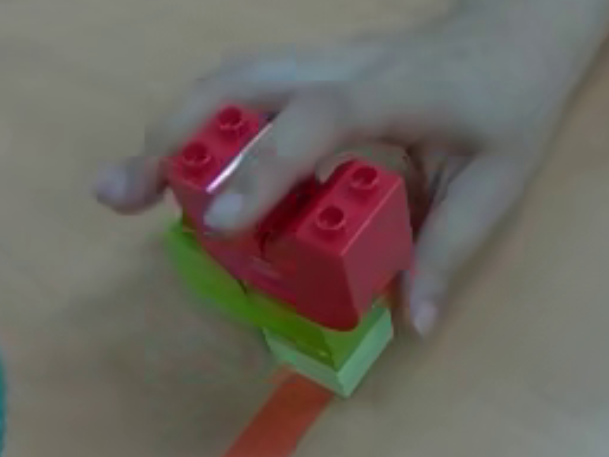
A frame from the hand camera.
Question: In this image, which is closer: the surface at (x=8, y=121) or the red brick seen at (x=295, y=216)?
Answer: the red brick seen at (x=295, y=216)

Question: In this image, which is closer: the surface at (x=264, y=280) or the surface at (x=65, y=301)?
Answer: the surface at (x=264, y=280)

Question: In this image, which is closer: the surface at (x=342, y=197) or the surface at (x=595, y=121)?
Answer: the surface at (x=342, y=197)

Question: In this image, which is closer: the surface at (x=574, y=361) or the surface at (x=5, y=235)?
Answer: the surface at (x=574, y=361)

Question: Measure the straight-line distance from the surface at (x=574, y=361) to the red brick seen at (x=295, y=216).
Answer: 4.9 inches

Question: how far between the surface at (x=595, y=121) and the surface at (x=264, y=280)
Answer: 7.2 inches

